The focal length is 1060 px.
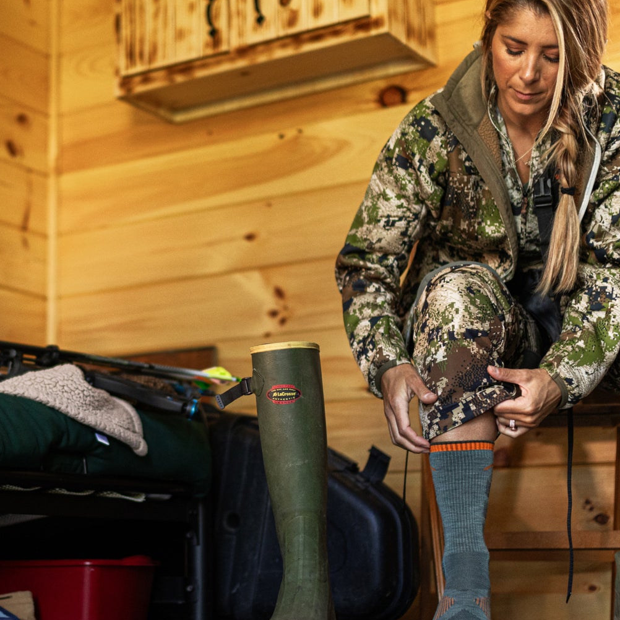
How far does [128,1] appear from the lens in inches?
94.1

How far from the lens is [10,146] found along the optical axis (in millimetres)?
2643

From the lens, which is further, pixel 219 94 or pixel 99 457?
pixel 219 94

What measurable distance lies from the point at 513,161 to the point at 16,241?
148 centimetres

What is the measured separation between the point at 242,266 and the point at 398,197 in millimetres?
890

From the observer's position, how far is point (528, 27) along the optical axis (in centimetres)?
145

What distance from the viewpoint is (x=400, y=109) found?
89.0 inches

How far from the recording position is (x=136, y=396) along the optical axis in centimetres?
170

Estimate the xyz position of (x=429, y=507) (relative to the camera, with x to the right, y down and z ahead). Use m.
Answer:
(0.21, 0.34, 1.83)

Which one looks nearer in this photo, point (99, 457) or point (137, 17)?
point (99, 457)

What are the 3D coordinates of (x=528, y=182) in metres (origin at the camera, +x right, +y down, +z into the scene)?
(0.32, -0.19, 1.56)

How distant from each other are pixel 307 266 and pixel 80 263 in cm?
67

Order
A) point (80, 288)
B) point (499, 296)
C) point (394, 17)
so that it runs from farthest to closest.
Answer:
point (80, 288) → point (394, 17) → point (499, 296)

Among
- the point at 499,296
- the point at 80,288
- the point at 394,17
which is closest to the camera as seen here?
the point at 499,296

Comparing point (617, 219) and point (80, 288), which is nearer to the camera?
point (617, 219)

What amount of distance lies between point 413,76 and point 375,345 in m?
1.01

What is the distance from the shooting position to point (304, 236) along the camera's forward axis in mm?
2349

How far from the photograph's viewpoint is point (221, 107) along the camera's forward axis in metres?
2.49

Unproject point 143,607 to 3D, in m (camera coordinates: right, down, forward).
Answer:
(-0.28, 0.50, 1.77)

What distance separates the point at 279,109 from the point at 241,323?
0.50 metres

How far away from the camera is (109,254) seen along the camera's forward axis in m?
2.63

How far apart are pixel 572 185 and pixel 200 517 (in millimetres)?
838

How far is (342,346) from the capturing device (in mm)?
2253
